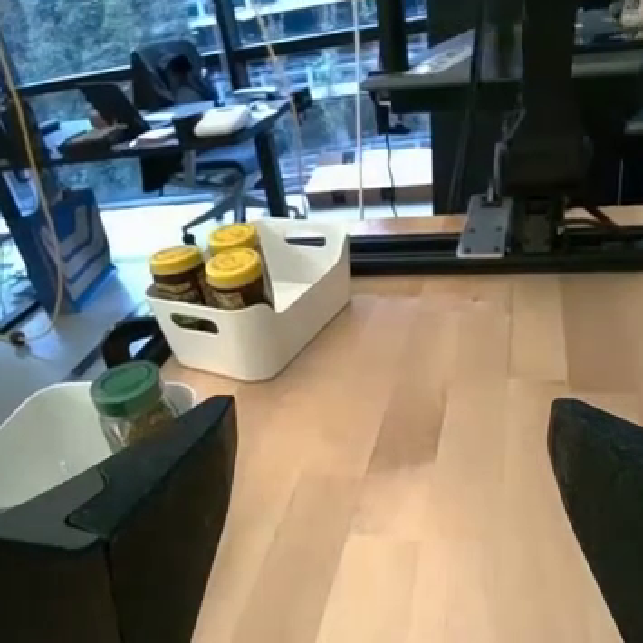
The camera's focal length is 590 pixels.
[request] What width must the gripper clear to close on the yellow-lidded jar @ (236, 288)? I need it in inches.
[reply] The real-world width of the yellow-lidded jar @ (236, 288) is close to 2 in.
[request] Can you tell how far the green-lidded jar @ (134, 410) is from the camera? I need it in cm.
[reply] From the viewpoint of this photo, the green-lidded jar @ (134, 410) is 35 cm away.
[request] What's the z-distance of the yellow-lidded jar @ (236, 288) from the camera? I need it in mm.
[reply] The yellow-lidded jar @ (236, 288) sits 499 mm from the camera.
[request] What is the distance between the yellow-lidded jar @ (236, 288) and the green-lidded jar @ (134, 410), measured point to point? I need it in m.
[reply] From the yellow-lidded jar @ (236, 288) to the green-lidded jar @ (134, 410) it is 0.17 m.
